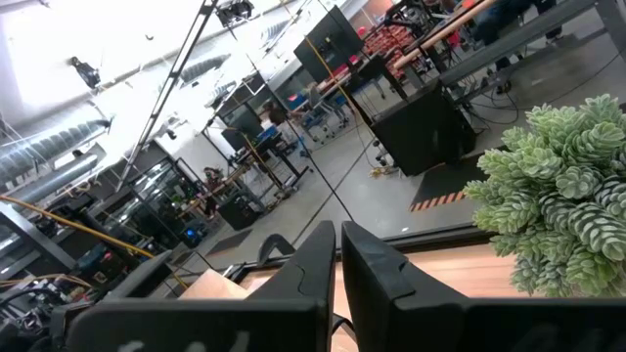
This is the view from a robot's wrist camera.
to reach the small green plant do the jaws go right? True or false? True.
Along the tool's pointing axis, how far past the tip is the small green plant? That'd be 8.7 centimetres.
